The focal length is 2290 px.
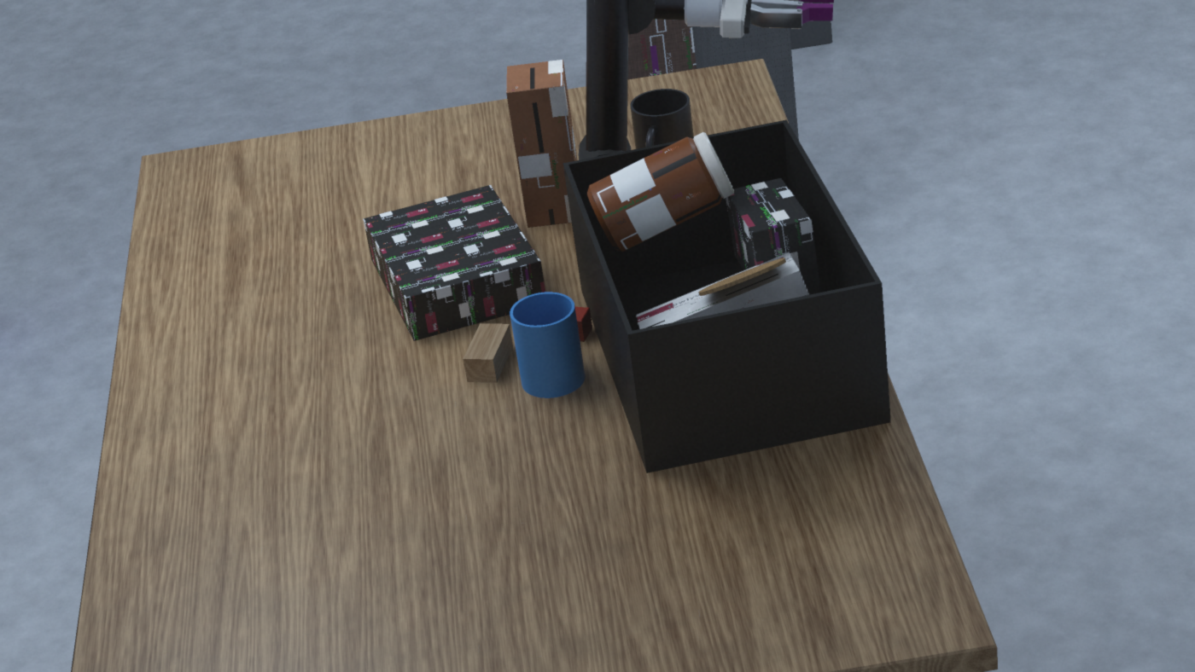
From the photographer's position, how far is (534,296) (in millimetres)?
2499

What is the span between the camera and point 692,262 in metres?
2.673

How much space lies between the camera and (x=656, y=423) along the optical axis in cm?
232.3

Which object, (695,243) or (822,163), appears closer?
(695,243)

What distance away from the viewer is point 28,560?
3732 millimetres

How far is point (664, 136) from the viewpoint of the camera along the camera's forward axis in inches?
111.70

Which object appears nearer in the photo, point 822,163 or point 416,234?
point 416,234

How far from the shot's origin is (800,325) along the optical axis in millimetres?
2294

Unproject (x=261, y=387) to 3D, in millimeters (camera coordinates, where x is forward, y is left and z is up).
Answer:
(2580, 378, -58)

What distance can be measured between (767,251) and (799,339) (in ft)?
0.536

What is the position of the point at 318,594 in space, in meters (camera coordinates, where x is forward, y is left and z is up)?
(2.248, 0.273, -0.254)

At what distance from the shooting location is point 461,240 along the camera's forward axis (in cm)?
268.6

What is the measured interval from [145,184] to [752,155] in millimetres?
883

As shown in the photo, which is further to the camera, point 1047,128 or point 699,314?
point 1047,128

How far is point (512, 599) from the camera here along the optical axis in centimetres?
220.4

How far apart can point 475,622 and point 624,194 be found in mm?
539

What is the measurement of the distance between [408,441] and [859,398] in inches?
19.06
